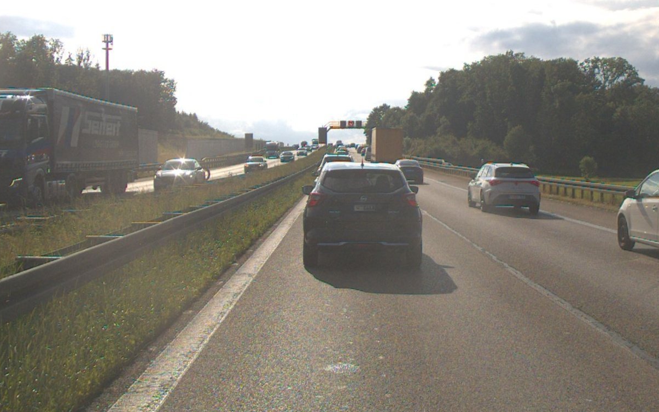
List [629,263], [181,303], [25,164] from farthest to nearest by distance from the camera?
[25,164], [629,263], [181,303]

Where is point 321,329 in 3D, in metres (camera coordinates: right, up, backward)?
(-0.07, -1.08, -8.19)

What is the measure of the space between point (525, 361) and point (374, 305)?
2.89 m

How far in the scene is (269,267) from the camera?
502 inches

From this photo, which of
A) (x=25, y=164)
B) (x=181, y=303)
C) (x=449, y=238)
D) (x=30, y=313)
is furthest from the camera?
(x=25, y=164)

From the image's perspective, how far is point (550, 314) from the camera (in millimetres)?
9043

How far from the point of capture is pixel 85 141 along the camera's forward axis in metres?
35.8

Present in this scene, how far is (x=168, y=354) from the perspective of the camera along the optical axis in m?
7.13

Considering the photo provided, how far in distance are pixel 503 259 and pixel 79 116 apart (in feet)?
80.9

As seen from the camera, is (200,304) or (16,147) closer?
(200,304)

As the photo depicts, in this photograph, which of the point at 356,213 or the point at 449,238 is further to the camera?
the point at 449,238

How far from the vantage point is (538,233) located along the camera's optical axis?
1890cm

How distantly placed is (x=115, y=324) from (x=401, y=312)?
3.22 meters

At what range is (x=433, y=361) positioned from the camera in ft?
22.4

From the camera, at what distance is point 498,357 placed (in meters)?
7.02

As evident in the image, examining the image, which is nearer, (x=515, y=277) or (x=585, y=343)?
(x=585, y=343)

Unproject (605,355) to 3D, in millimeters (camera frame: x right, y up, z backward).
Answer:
(2190, -1130, -6978)

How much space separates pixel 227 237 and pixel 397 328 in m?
5.66

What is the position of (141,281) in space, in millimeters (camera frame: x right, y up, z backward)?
(-1637, -625, -7833)

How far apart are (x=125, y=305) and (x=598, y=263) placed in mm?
8397

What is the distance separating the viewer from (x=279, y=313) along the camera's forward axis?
908 cm

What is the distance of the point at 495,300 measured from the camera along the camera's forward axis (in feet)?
32.3

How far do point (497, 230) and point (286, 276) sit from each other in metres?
8.99
